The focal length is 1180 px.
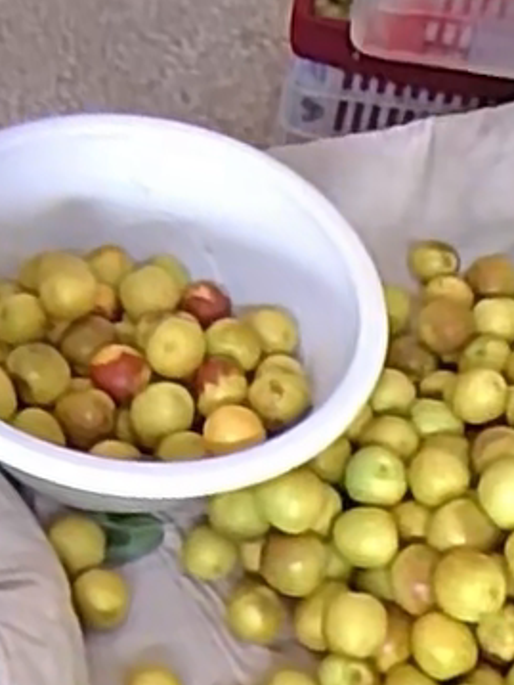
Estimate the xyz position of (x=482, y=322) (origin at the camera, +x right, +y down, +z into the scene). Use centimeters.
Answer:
(14.4, -1.3, 78.2)

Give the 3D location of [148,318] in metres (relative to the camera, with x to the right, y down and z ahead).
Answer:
(-0.068, -0.015, 0.737)

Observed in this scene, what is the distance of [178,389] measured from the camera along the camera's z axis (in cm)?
68.4

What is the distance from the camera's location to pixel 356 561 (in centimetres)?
64.3

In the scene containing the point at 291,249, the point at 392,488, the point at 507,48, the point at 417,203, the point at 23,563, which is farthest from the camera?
the point at 507,48

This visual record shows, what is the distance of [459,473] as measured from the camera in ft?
2.121

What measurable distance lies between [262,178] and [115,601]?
0.293 m

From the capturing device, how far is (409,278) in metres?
0.853

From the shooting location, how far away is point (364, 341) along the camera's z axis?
681 mm

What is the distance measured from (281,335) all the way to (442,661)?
0.731 ft

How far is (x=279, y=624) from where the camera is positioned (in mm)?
638

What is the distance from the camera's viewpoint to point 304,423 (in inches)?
24.94

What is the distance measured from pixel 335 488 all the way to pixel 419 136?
1.083ft

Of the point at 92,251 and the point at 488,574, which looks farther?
the point at 92,251

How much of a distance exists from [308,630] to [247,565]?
50mm

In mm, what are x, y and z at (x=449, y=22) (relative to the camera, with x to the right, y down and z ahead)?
(195, -326, 1224)

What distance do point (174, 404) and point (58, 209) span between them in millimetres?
184

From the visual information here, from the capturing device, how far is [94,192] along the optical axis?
0.795m

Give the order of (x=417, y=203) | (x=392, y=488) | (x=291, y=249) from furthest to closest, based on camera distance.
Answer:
(x=417, y=203)
(x=291, y=249)
(x=392, y=488)

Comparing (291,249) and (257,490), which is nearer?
(257,490)

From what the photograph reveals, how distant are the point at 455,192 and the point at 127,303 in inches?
10.06

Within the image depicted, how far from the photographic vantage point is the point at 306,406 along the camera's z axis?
670 mm

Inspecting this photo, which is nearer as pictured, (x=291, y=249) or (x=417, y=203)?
(x=291, y=249)
